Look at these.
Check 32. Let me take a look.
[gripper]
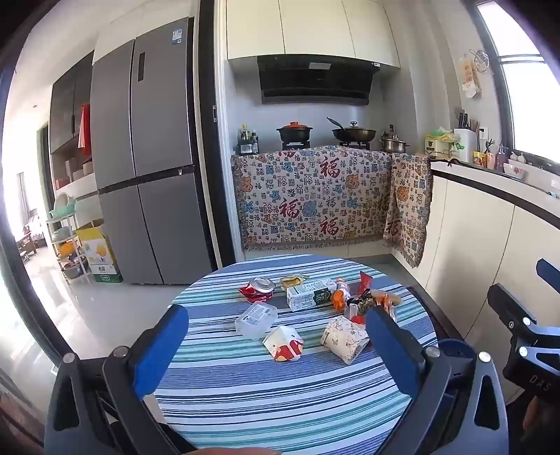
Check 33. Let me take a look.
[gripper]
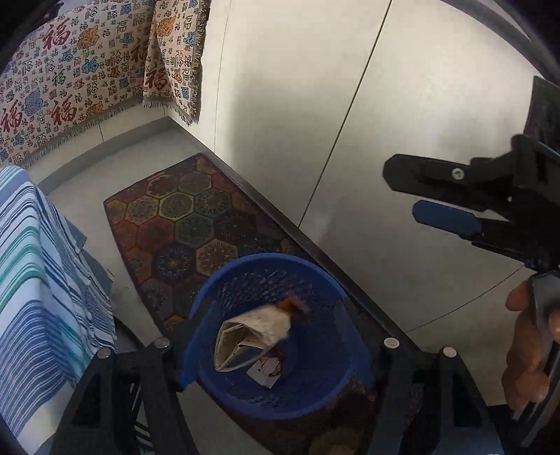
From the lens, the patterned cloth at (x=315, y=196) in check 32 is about 120 cm away.
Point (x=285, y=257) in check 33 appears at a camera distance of 35 cm.
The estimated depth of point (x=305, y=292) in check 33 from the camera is 40 cm.
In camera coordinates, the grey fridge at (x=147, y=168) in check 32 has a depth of 109 cm.
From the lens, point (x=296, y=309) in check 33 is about 44 cm away.
